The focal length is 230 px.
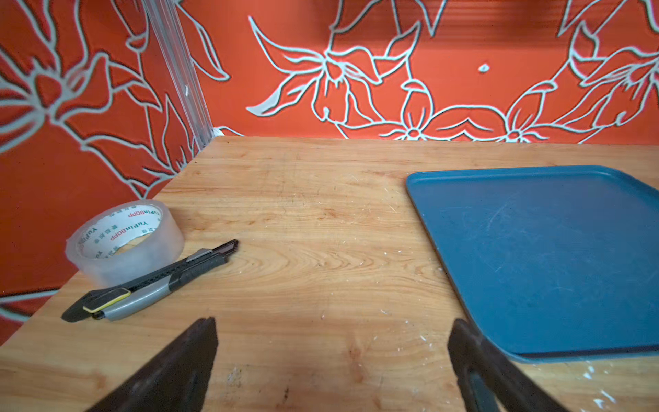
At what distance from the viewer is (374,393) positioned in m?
0.180

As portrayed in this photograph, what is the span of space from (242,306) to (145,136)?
1.151 feet

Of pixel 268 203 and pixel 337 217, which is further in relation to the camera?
pixel 268 203

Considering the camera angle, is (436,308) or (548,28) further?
(548,28)

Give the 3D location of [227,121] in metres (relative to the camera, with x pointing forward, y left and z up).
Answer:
(0.528, 0.244, 0.167)

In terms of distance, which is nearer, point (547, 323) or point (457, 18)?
point (547, 323)

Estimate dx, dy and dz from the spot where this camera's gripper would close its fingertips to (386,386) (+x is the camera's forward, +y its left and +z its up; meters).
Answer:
(0.089, -0.042, -0.089)

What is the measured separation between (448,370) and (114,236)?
0.387 metres

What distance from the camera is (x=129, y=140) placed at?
1.213ft

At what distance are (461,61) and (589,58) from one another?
24.7 cm

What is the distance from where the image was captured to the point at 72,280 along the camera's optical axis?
0.842 feet

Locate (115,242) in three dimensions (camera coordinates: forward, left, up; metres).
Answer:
(0.286, 0.271, -0.051)

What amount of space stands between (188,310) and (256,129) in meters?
0.405

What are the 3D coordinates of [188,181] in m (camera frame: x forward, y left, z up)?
(0.411, 0.258, 0.029)

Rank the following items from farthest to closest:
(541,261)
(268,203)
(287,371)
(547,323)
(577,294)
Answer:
(268,203), (541,261), (577,294), (547,323), (287,371)

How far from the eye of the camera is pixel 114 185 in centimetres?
34.5

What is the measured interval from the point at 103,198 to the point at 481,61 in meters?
0.688

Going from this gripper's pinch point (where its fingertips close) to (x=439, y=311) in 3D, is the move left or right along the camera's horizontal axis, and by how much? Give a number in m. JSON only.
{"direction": "right", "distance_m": 0.105}

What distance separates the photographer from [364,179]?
0.406 metres

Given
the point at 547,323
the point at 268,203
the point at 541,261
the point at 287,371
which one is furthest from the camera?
the point at 268,203

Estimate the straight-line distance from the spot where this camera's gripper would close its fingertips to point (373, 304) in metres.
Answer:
0.153

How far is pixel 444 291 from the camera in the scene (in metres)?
0.245

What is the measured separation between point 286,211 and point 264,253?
7.8 cm

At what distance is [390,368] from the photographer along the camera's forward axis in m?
0.193

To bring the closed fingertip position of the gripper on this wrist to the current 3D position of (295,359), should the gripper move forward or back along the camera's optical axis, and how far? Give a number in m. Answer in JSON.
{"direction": "forward", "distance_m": 0.104}

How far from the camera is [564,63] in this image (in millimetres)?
458

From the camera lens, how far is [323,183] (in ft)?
1.306
